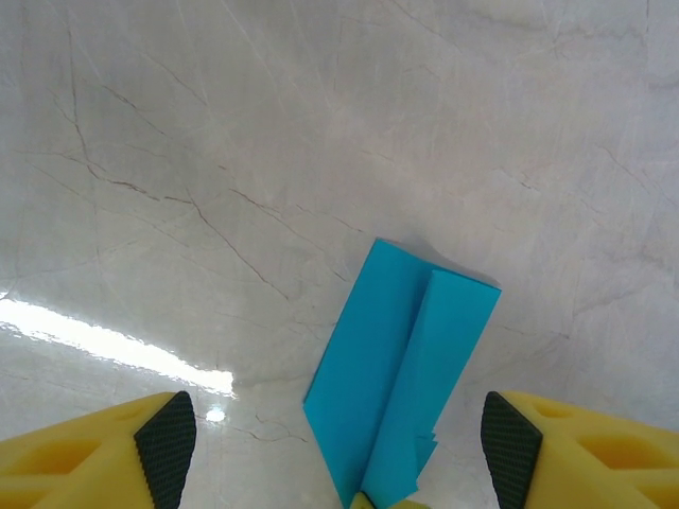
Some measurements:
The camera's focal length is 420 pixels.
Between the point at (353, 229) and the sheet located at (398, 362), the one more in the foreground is the point at (353, 229).
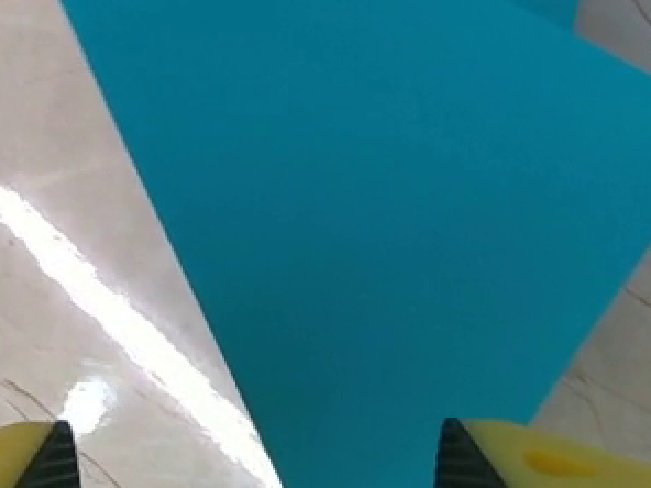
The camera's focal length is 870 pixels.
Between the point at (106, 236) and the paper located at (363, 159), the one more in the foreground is the paper located at (363, 159).
